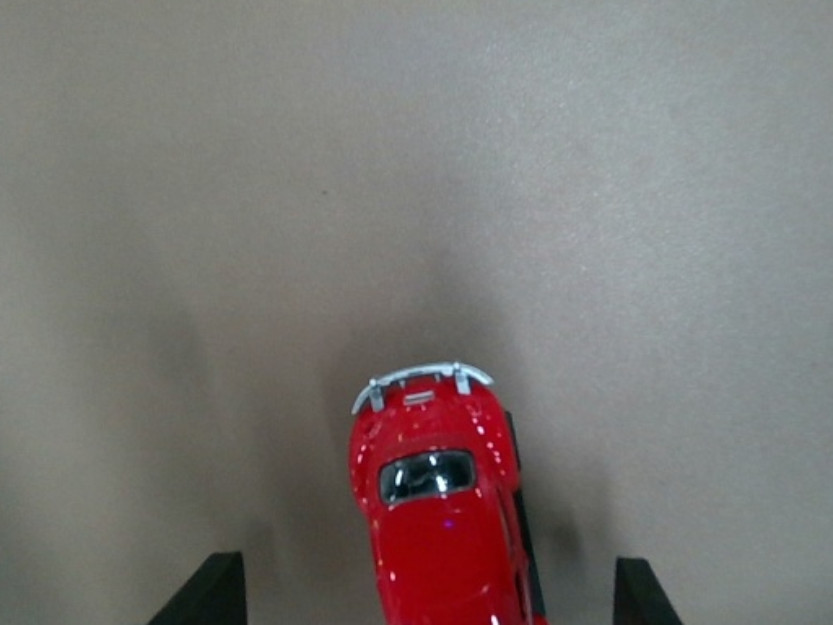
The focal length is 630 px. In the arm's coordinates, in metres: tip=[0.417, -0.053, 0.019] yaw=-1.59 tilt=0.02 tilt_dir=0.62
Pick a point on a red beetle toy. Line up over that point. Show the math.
Red beetle toy: at (435, 467)
Going straight down, the gripper lands at: (436, 573)
Gap right in the image ~ 0.000 m
Gap up in the image ~ 0.030 m
Image right, in the arm's axes = (cos(yaw), sin(yaw)) = (cos(-1.59), sin(-1.59)) = (-0.019, -1.000)
Image up, in the arm's axes = (-sin(yaw), cos(yaw)) = (1.000, -0.019)
Move = gap right * image right + gap up * image up = 0.000 * (-0.019, -1.000) + 0.030 * (1.000, -0.019) = (0.030, -0.001) m
New position = tip + move = (0.417, -0.053) + (0.030, -0.001) = (0.447, -0.054) m
Distance to move = sqrt(0.030**2 + (-0.001)**2) = 0.030 m
Lined up to begin with (within 0.02 m)? 0.030 >= 0.02, so no
